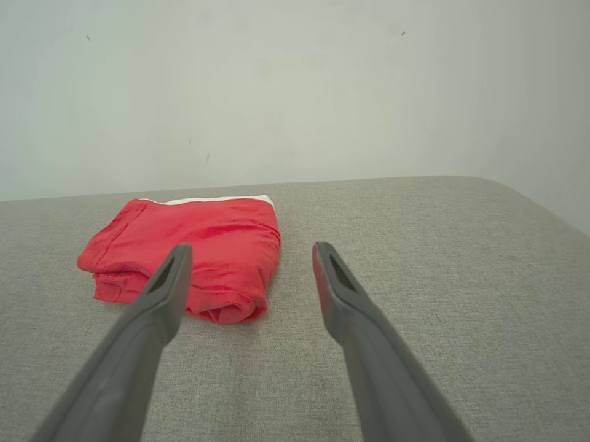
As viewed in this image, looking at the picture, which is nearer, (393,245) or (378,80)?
(393,245)

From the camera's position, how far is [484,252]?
301 mm

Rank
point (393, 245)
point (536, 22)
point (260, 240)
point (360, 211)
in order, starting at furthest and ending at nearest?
point (536, 22)
point (360, 211)
point (393, 245)
point (260, 240)

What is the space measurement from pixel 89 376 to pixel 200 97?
1.981 ft

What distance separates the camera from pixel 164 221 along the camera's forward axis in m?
0.273

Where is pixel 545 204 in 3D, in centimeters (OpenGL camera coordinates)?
(54.5, 3.4, -69.5)

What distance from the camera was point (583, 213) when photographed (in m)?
0.707

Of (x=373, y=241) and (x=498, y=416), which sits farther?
(x=373, y=241)

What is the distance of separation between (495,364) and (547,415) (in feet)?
0.118

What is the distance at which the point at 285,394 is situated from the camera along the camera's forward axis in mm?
178

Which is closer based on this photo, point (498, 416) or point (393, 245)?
point (498, 416)

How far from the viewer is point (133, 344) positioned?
0.066 meters

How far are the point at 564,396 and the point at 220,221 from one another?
10.63 inches

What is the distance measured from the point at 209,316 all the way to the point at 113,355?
0.160 metres

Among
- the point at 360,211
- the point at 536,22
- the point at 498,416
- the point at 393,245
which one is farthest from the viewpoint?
the point at 536,22

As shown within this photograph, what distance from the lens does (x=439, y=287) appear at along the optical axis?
25.5 cm

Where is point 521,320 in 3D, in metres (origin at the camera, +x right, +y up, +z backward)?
(0.166, -0.073, -0.227)

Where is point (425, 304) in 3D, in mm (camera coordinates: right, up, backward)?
(101, -66, -238)

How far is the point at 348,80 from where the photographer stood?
0.577 metres

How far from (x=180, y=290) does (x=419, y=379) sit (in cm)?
7.1

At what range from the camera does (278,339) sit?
0.210 m

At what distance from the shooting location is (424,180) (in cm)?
48.6

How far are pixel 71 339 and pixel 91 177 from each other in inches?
21.56
